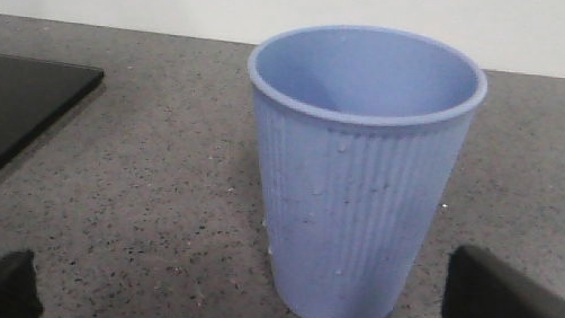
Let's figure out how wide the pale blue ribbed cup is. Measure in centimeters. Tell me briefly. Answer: Maybe 6.8 cm.
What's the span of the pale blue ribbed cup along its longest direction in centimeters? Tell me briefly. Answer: About 11.8 cm, I think.
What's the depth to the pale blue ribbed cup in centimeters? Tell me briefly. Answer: The depth is 24.0 cm.
